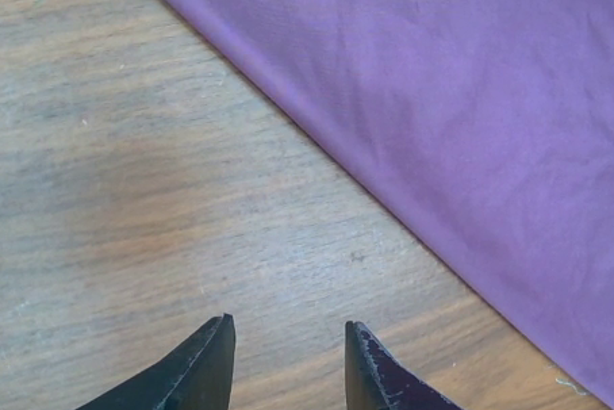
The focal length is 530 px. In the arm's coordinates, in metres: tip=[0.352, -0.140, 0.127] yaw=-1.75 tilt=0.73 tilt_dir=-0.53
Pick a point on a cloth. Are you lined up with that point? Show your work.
Cloth: at (484, 89)
Spot straight below the gripper: (227, 256)
Offset right in the picture ≈ 0.139 m
Offset up in the picture ≈ 0.083 m
Picture right, in the arm's axes = (cos(yaw), sin(yaw)) = (cos(-1.75), sin(-1.75)) = (-0.178, -0.984)
Picture up, in the arm's axes = (-sin(yaw), cos(yaw)) = (0.984, -0.178)
Move = offset right * picture right + offset up * picture up = 0.139 * (-0.178, -0.984) + 0.083 * (0.984, -0.178) = (0.057, -0.152) m
Goal = tip + move = (0.352, -0.140) + (0.057, -0.152) = (0.409, -0.292) m
Distance to move = sqrt(0.057^2 + (-0.152)^2) = 0.162 m
Lined up (within 0.02 m)? 0.162 >= 0.02, so no
